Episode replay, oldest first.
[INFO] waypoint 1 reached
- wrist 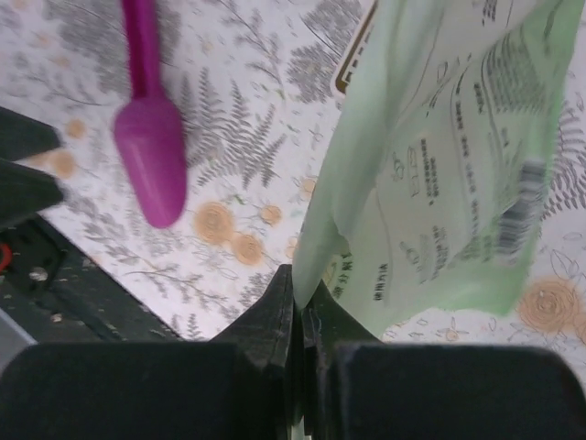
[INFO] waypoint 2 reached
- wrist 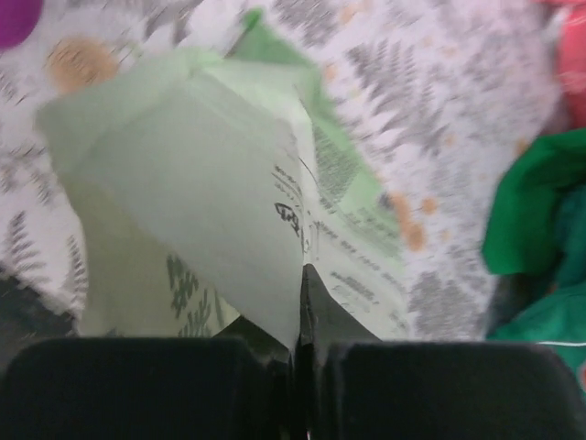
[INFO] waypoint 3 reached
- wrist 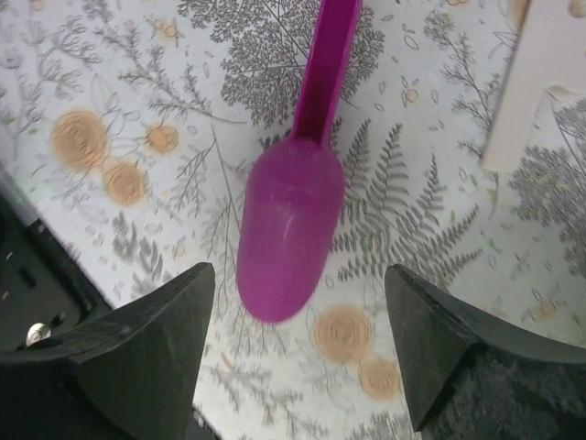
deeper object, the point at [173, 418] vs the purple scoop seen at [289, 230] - the purple scoop seen at [289, 230]
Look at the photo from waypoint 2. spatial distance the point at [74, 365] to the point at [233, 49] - 0.297 metres
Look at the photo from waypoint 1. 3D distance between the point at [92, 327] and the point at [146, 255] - 0.104 metres
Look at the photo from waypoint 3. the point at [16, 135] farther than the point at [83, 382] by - 0.203 metres
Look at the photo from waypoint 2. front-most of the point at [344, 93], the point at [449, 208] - the point at [344, 93]
